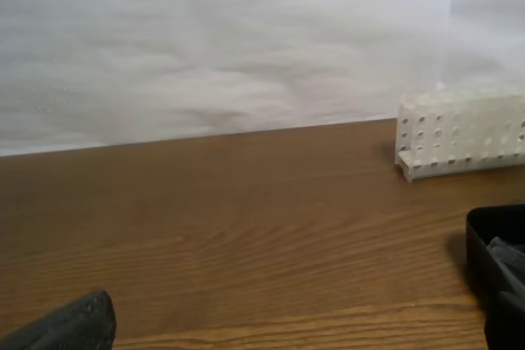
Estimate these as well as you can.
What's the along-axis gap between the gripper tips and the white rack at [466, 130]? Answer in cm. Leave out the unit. 36
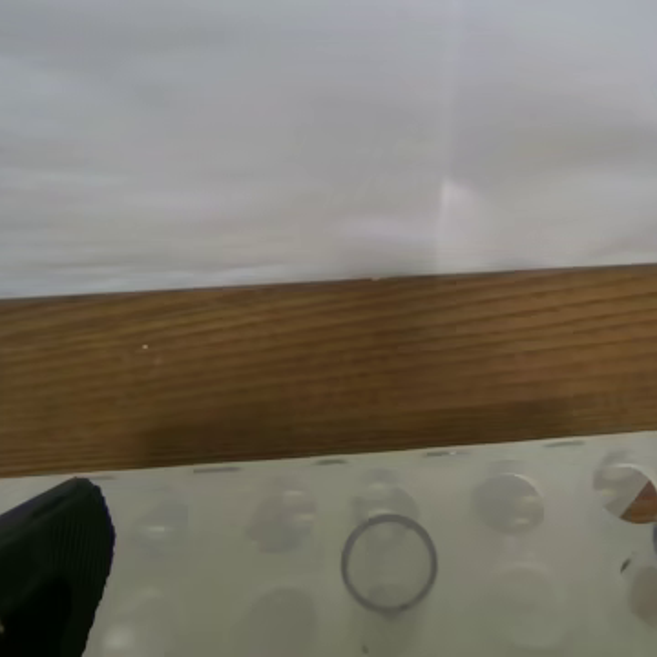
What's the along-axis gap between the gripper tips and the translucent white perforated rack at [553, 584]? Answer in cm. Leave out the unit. 2
